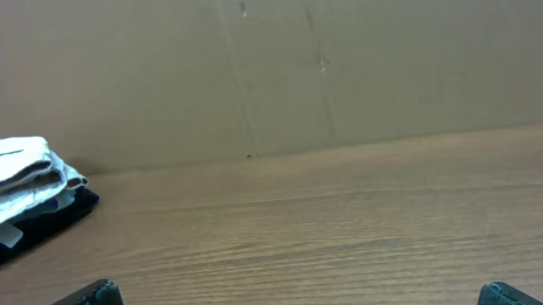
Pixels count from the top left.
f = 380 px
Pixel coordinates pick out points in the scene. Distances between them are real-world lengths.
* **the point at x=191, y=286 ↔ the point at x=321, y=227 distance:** 0.160 m
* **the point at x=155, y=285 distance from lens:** 0.432 m
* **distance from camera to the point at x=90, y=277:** 0.484 m
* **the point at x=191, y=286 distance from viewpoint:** 0.412 m
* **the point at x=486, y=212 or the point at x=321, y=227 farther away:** The point at x=321, y=227
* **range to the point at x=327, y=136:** 0.647 m
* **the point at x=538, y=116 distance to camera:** 0.529 m
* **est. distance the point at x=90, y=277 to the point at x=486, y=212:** 0.474 m
